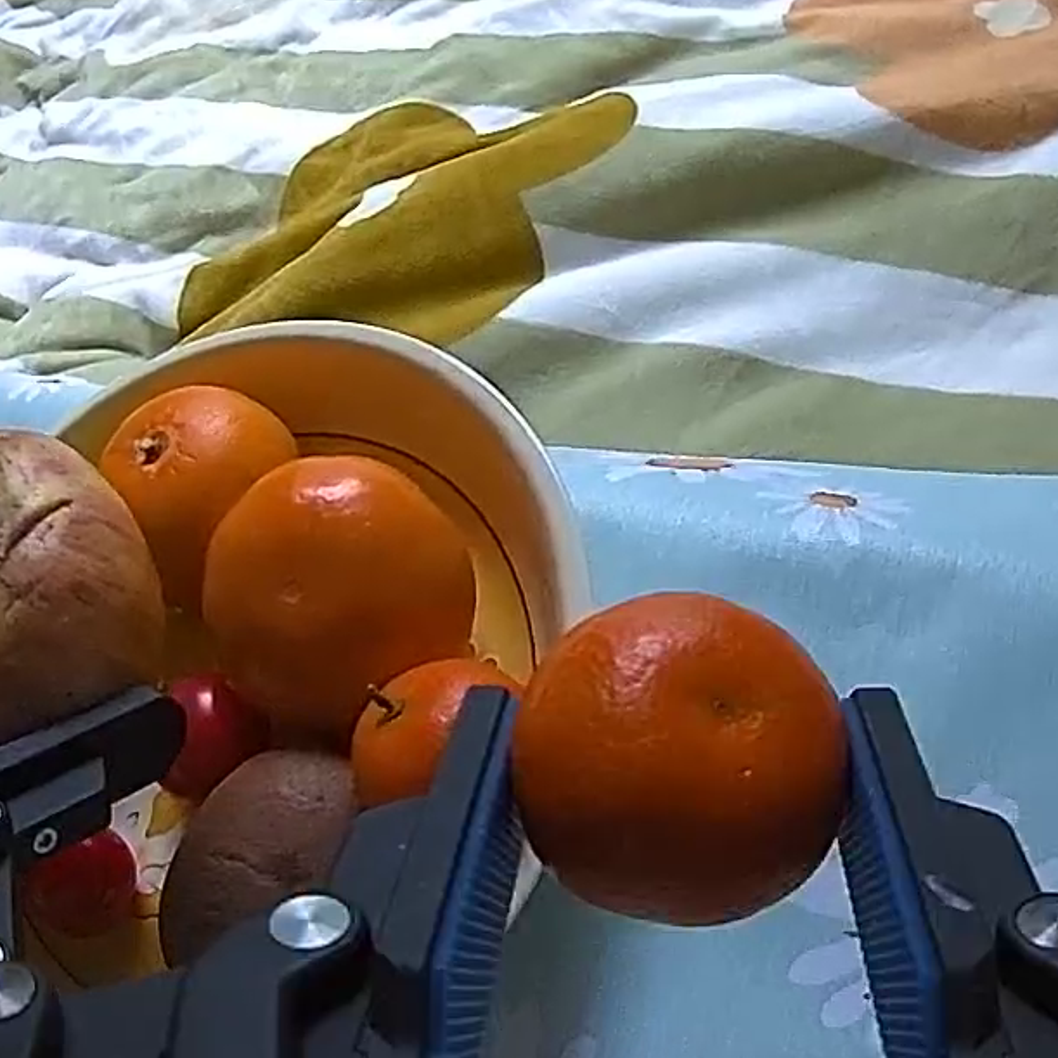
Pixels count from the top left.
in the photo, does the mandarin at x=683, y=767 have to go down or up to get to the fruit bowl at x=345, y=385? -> Up
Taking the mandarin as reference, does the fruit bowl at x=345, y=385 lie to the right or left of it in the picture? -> Left
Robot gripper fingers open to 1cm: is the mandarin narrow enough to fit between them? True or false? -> False
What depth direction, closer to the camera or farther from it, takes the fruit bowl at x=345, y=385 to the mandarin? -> Closer
